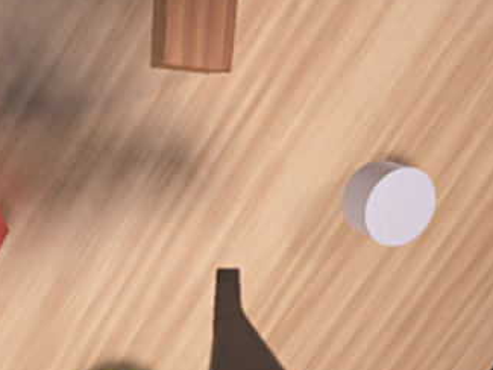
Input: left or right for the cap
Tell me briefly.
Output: Right for the cap.
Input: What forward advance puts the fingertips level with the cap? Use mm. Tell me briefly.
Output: Estimated 91 mm.
